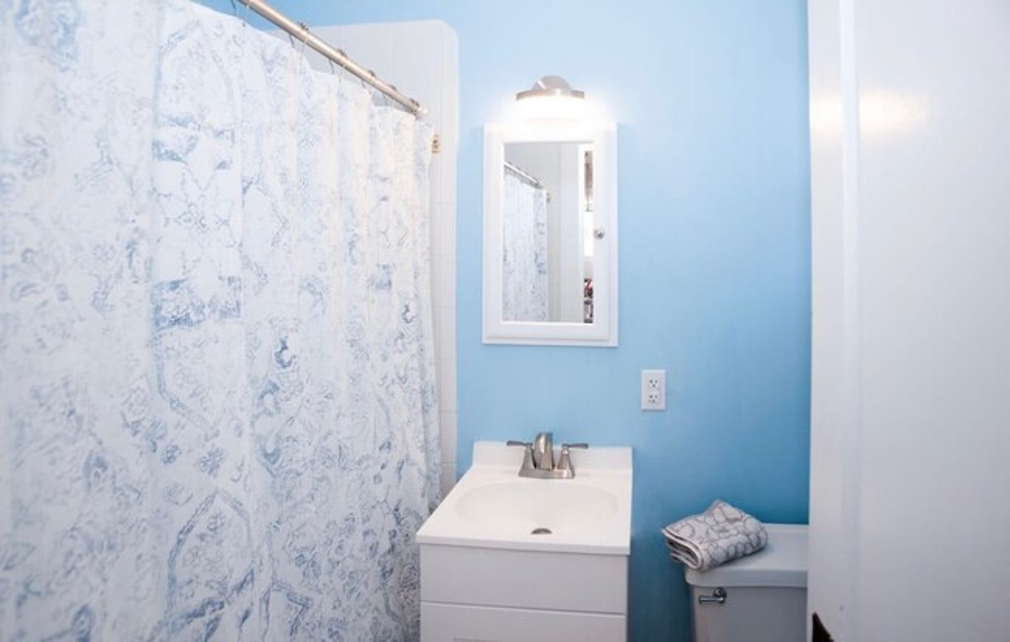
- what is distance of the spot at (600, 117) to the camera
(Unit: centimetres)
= 188.1
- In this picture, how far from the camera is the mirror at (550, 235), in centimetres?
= 193.0
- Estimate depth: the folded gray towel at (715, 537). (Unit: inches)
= 65.5
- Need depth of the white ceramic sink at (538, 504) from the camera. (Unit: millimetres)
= 1831
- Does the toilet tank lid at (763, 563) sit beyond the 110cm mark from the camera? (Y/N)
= Y.
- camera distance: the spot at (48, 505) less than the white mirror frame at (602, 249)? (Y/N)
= Y.
